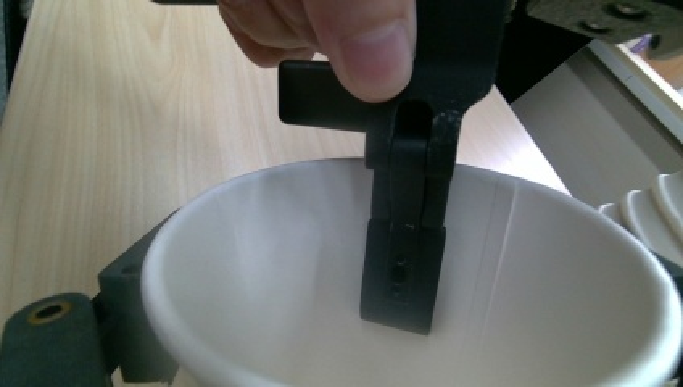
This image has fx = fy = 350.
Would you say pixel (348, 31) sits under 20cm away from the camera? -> Yes
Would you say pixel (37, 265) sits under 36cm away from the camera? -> Yes
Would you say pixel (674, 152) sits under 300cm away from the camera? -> Yes
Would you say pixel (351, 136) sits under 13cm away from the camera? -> No
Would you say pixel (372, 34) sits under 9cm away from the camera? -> Yes
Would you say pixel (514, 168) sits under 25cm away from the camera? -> No
